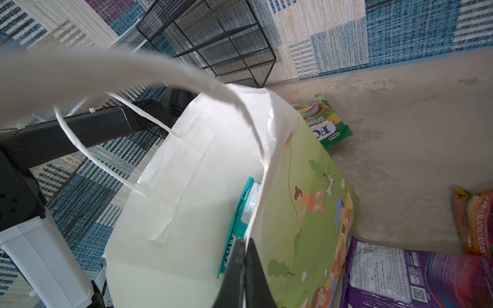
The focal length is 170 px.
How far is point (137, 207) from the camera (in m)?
0.200
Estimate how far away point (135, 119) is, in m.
0.358
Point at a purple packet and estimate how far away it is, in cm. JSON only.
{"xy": [391, 277], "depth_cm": 20.9}
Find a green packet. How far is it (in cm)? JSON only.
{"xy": [331, 131], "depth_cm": 36.3}
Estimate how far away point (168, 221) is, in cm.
21.7
